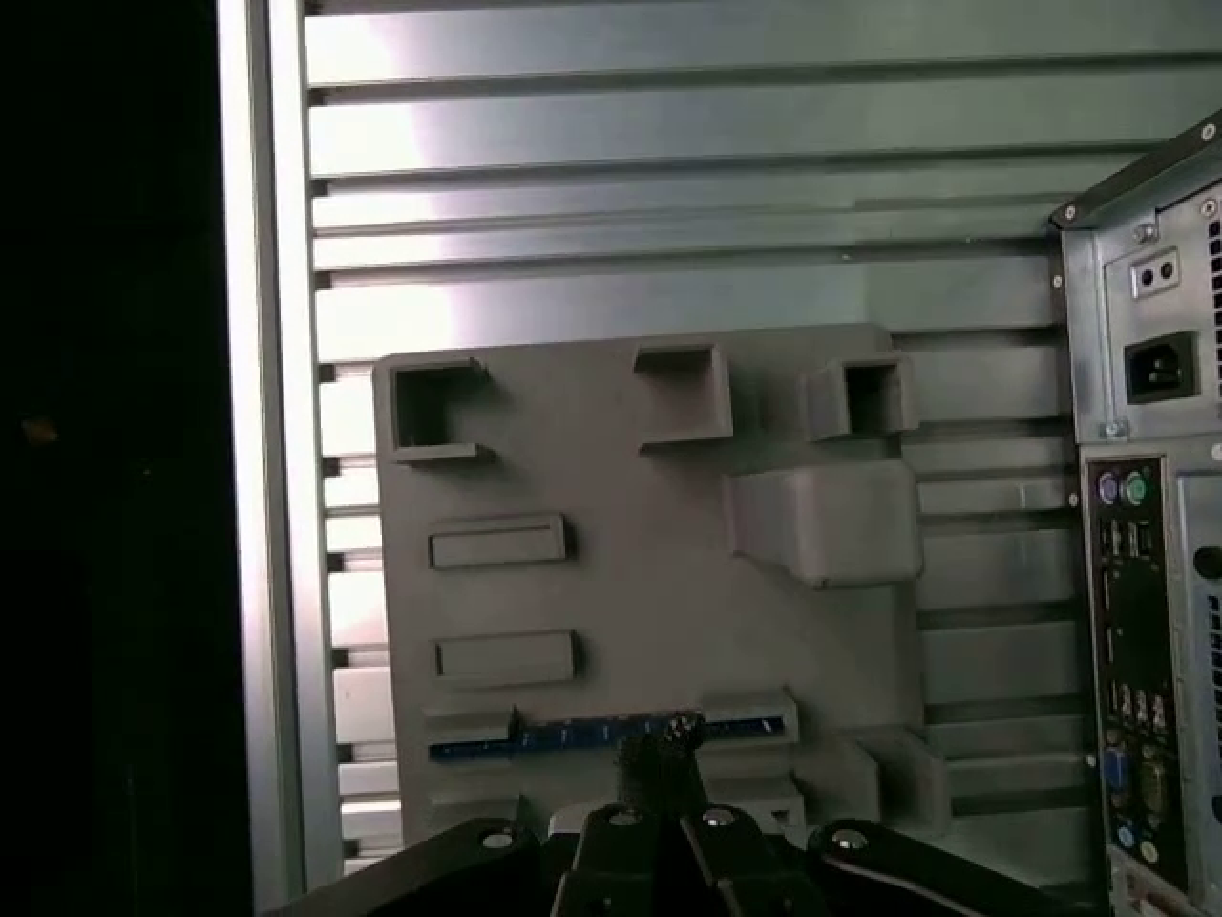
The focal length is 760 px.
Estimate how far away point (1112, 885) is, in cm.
30.6
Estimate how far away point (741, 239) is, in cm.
32.3
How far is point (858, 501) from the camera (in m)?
0.174
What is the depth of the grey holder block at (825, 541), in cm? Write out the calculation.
Real size: about 2.8 cm
Opposite edges: (819, 467), (829, 587)
Size in the image = sqrt((829 - 819)^2 + (587 - 467)^2) = 120 px
Distance = focal length * real size / size in the image = 760 * 2.8 / 120 = 17.7 cm
